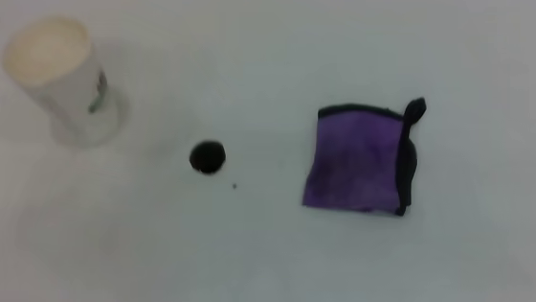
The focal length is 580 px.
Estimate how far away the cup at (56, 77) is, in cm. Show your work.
Physical span: about 12.7 cm
Opposite edges: (34, 22), (83, 143)
Span in the image = sqrt((83 - 34)^2 + (143 - 22)^2) = 131 px
Distance from the camera = focal length * physical span / span in the image = 580 * 12.7 / 131 = 56.2 cm
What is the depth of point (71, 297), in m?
0.553
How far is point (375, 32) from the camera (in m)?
0.679
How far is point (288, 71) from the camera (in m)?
0.661
